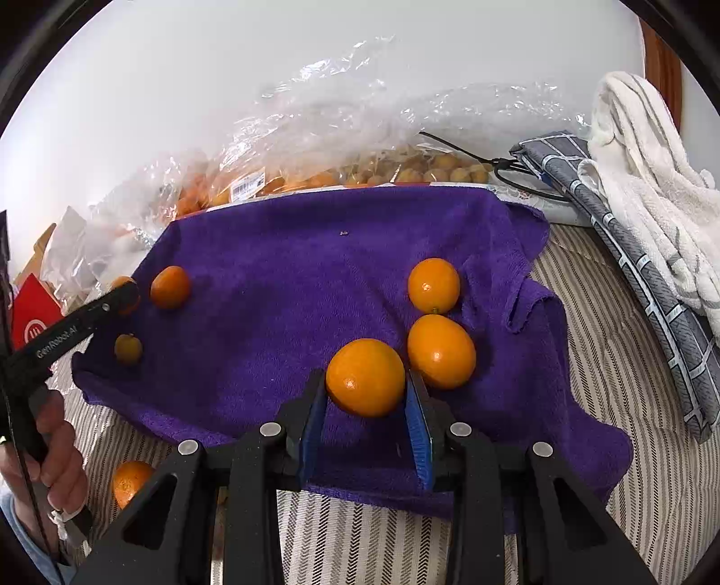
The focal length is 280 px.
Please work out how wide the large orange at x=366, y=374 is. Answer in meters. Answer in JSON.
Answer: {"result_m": 0.032}
